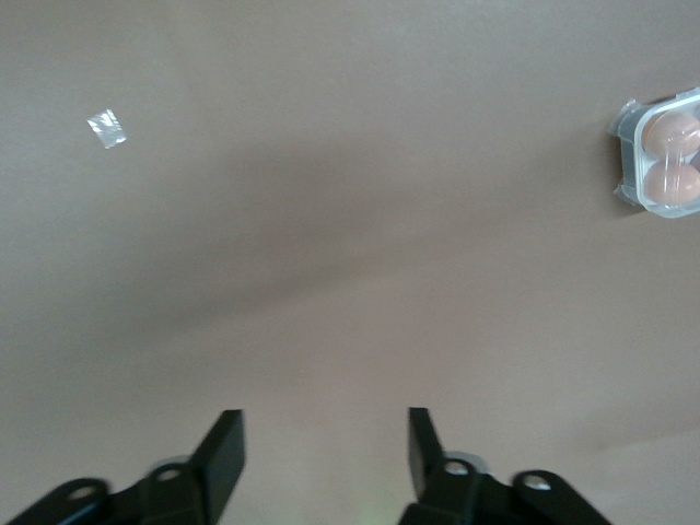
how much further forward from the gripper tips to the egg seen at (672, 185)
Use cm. 23.2
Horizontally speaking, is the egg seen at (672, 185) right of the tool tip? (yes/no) yes
